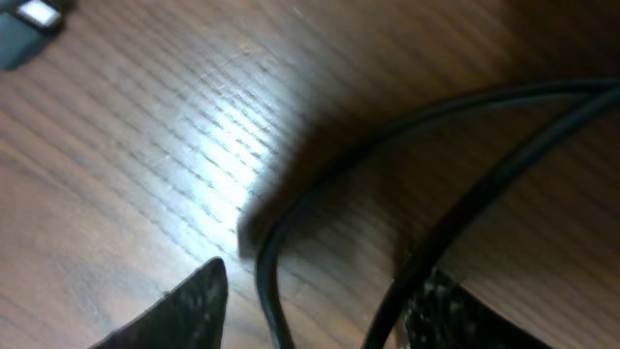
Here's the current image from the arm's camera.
### Using depth, how far is point (466, 326) from point (368, 21) (millimetres)?
67

### For this image, determine the depth of point (579, 170). Measure in millimetres.
77

### I'd like the distance from the camera to point (368, 21). Measure in millimetres.
73

### What distance is there between point (481, 307) and point (579, 170) (millimetres)?
45

### Which is the more distant of point (448, 130) and point (466, 326)?
point (448, 130)

### Can you measure point (448, 130) to point (165, 62) (millimetres)?
76

### Check whether the distance from the camera to point (165, 62) is below 200 mm. (yes/no)
Yes.

### Depth estimate for point (348, 63), please. Measure in millimetres.
77

